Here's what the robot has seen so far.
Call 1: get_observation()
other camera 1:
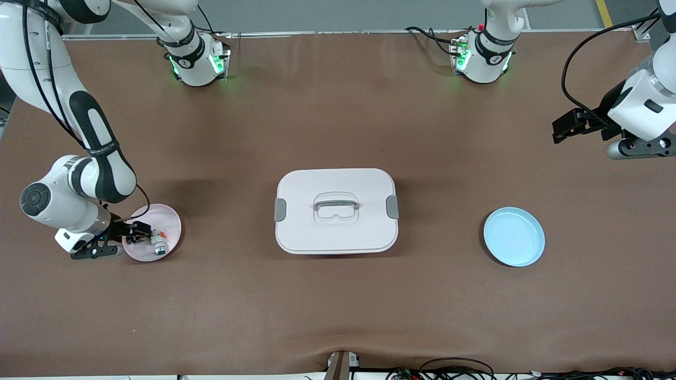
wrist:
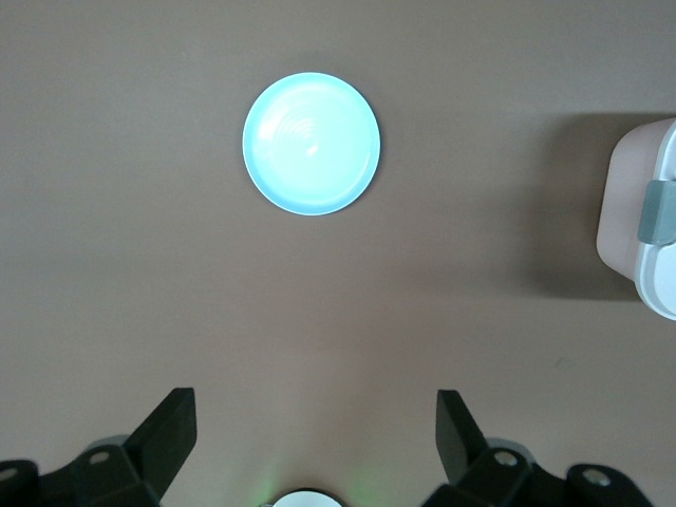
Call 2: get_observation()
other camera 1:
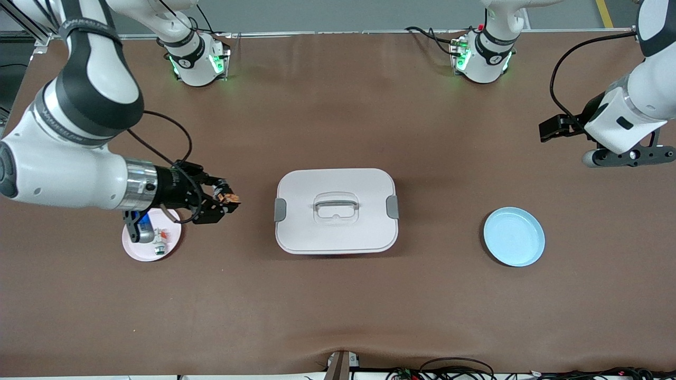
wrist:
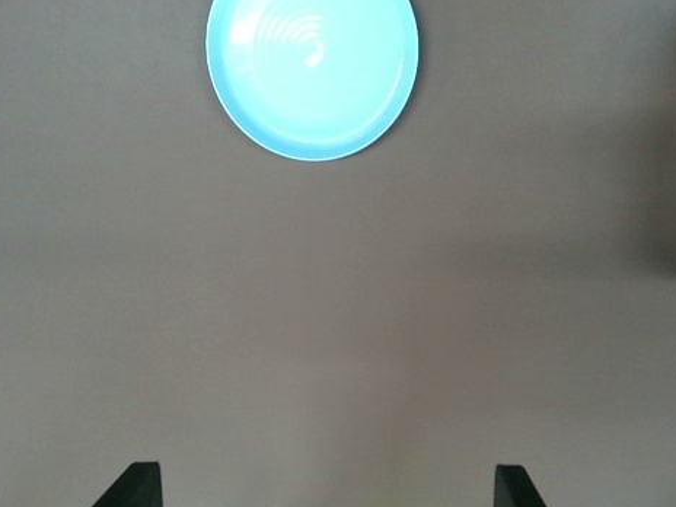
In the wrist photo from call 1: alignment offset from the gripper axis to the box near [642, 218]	right: 326 mm and up: 81 mm
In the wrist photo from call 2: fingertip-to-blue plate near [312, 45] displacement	left: 34 mm, up: 240 mm and forward: 349 mm
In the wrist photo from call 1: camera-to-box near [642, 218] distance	426 mm
